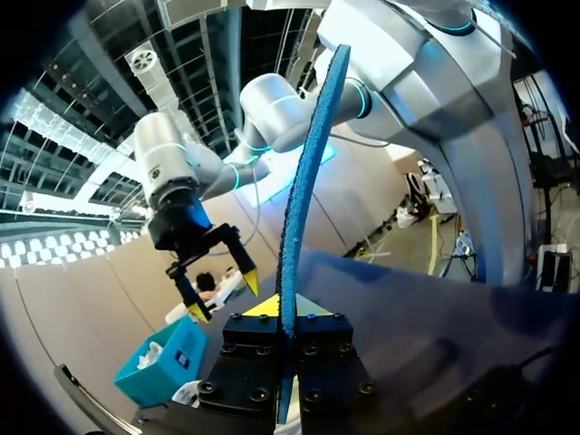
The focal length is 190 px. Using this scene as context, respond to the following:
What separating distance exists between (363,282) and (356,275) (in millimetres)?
51

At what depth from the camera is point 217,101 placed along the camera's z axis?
14.714 ft

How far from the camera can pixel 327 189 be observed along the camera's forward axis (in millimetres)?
2308

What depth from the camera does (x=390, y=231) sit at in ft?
7.546

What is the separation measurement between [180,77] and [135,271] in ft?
14.304

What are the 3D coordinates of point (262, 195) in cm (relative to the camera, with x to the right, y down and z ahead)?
(-27.0, -27.7, 195.9)

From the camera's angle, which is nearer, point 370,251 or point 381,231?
point 370,251

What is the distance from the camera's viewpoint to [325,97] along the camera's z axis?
0.065m

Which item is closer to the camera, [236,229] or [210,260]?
[236,229]

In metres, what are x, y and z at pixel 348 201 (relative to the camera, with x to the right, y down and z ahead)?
(0.769, -0.262, 2.370)

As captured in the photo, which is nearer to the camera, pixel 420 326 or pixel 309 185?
pixel 309 185

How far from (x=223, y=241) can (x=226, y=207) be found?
213.1 centimetres

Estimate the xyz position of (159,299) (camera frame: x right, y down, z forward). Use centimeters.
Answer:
(-171.3, 102.5, 196.3)

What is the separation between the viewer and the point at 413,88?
0.238 meters

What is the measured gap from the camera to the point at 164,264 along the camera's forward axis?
7.578 feet

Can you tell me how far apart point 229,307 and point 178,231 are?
850mm

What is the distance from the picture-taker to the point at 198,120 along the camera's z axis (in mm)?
4834

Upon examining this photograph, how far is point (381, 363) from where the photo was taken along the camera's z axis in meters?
0.209

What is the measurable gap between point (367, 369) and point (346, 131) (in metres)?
2.694

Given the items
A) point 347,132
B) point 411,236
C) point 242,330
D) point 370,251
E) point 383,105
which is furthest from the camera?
point 347,132

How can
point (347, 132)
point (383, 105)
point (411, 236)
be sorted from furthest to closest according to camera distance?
point (347, 132) → point (411, 236) → point (383, 105)

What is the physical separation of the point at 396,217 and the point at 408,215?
0.395 meters

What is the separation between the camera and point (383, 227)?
2454mm
